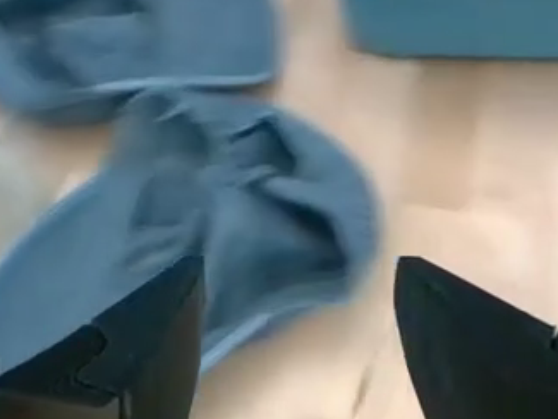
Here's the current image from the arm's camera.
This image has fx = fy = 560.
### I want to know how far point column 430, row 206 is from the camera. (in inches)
15.0 in.

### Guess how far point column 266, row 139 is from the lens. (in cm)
That's 39.2 cm.

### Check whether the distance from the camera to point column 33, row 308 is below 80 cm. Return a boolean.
True

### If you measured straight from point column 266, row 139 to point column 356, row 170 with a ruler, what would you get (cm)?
Looks like 6.7 cm.

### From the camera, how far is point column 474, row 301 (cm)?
I'd estimate 8.7 cm.

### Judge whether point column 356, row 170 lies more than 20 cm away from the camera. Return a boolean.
True

